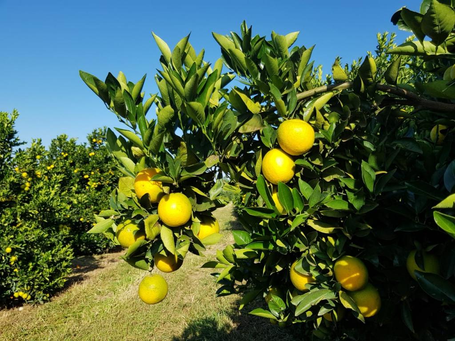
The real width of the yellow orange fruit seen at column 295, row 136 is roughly 7.3 cm.
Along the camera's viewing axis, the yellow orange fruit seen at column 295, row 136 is 70.9 cm out.
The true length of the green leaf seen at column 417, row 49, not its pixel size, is 10.0 cm.
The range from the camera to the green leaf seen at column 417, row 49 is 65.5 cm.
